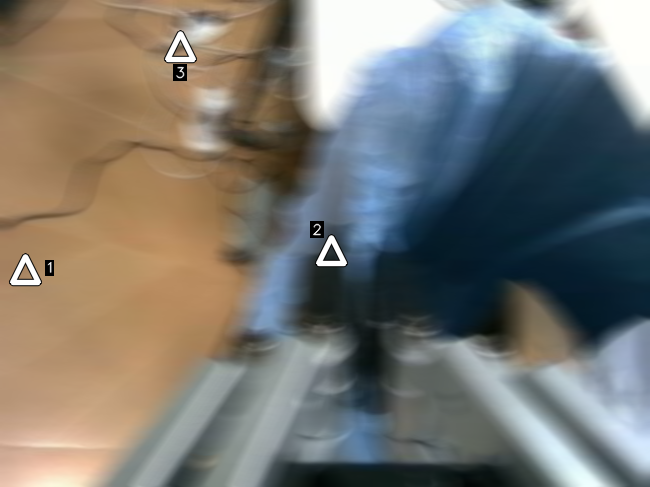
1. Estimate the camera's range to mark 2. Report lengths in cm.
11.7 centimeters
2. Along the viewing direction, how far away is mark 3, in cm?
137.2 centimeters
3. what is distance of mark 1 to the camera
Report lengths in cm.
76.3 centimeters
